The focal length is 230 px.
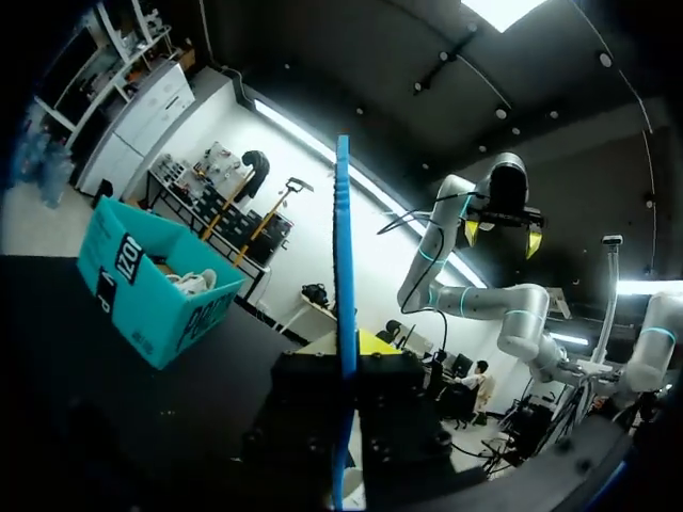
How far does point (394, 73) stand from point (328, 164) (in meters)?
1.77

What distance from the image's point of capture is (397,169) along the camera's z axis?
132.26 inches

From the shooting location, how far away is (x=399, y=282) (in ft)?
11.42

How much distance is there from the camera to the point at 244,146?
3.06 metres

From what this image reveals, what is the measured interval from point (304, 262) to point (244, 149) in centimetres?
205.2

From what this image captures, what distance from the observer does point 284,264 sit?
3.12 metres

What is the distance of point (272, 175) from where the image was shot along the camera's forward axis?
314.1cm

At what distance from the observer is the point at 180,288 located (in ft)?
1.22

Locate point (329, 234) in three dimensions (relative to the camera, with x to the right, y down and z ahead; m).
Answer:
(-0.250, -0.247, 3.287)

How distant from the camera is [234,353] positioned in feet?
1.57

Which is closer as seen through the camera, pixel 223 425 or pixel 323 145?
pixel 223 425

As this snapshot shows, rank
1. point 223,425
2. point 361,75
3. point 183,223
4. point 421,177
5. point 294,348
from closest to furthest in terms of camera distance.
point 223,425, point 294,348, point 361,75, point 183,223, point 421,177

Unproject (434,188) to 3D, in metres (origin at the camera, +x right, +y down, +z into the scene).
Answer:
(1.364, -0.968, 3.193)

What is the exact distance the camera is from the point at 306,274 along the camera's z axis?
318.3 cm

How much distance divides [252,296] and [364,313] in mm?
1686

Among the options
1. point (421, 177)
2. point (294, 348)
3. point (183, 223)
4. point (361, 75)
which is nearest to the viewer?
point (294, 348)

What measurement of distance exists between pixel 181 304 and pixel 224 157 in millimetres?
3543

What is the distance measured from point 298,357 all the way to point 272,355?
65.5cm

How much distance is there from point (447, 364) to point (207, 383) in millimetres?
4314

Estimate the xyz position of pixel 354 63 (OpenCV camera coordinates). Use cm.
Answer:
(10.7, -236.8, 210.7)

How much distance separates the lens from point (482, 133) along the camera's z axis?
2054 millimetres

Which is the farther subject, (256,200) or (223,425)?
(256,200)
